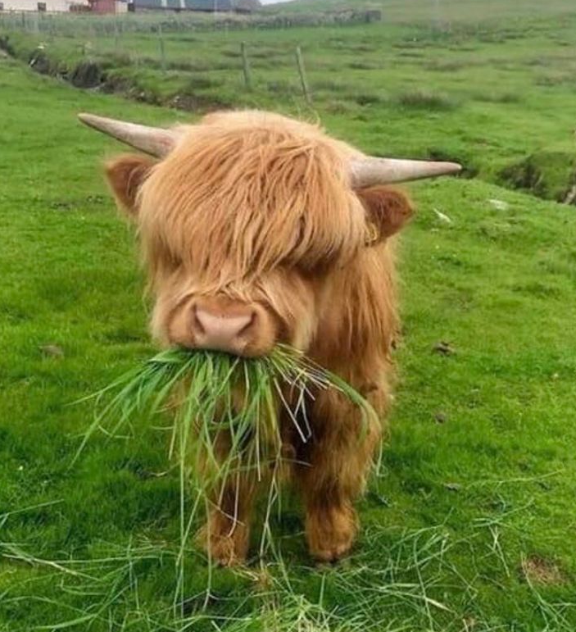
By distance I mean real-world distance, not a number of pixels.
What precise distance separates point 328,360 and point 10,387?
2.71 meters

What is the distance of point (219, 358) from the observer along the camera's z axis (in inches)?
104

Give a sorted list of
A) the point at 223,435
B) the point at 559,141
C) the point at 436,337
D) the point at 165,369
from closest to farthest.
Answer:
the point at 165,369, the point at 223,435, the point at 436,337, the point at 559,141

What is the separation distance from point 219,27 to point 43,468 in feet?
151

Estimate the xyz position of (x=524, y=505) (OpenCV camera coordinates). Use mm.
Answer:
(1218, 973, 4317)

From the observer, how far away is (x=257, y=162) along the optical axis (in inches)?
112

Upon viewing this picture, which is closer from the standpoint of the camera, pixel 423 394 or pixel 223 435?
pixel 223 435

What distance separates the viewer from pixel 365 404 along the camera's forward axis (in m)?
3.25

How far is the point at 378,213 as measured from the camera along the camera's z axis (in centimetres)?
308

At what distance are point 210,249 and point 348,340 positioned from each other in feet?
3.15

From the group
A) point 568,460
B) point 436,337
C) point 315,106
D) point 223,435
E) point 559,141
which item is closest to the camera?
point 223,435

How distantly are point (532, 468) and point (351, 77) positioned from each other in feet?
69.9

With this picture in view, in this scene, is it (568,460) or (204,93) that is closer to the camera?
(568,460)

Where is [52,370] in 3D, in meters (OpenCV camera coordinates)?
(-1.52, 0.35, 5.56)

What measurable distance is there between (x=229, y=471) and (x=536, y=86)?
2311 cm

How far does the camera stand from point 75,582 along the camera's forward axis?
3568mm

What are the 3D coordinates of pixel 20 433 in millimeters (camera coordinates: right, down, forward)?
(-1476, 647, 4722)

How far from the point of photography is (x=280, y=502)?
3.86 m

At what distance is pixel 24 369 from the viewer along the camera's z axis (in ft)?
18.2

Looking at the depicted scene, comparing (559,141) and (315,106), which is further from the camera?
(315,106)

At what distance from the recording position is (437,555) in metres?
3.77

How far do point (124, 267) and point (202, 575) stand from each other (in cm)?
455

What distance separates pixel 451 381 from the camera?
587 centimetres
